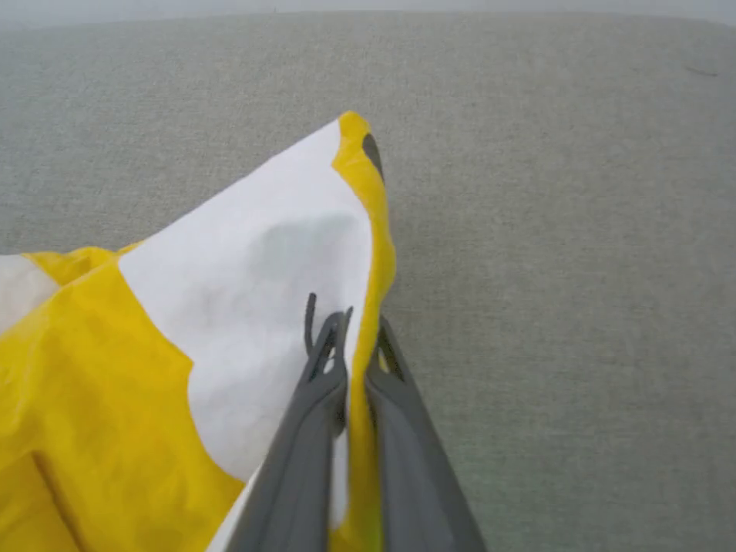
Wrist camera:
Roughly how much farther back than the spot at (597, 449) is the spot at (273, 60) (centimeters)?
10 centimetres.
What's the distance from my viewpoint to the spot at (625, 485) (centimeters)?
14 centimetres.
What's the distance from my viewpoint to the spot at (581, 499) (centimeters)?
14 centimetres.
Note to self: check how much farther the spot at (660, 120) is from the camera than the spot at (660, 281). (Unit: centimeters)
5 centimetres.
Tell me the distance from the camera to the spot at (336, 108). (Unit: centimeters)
22 centimetres.
